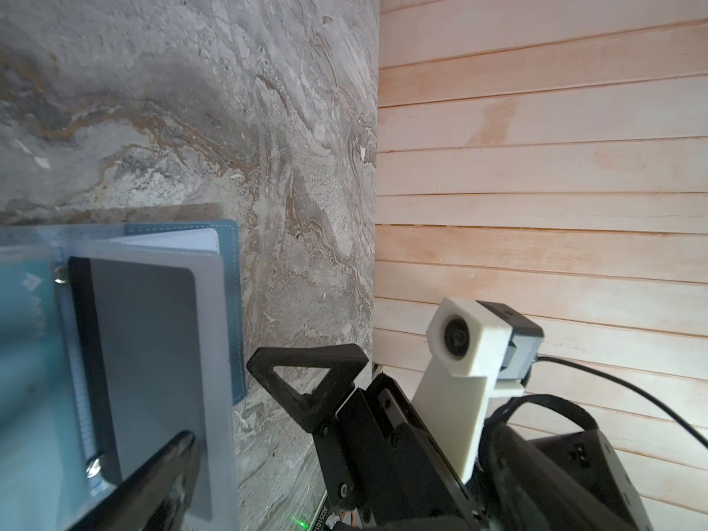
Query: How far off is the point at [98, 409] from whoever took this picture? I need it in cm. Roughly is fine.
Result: 10 cm.
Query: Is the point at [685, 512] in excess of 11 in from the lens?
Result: Yes.
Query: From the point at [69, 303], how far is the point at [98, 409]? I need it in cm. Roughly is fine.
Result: 4 cm.
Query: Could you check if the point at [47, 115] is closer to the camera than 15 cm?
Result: Yes.
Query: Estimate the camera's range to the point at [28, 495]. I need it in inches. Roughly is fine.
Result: 3 in.
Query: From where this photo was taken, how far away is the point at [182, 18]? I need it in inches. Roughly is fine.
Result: 6 in.
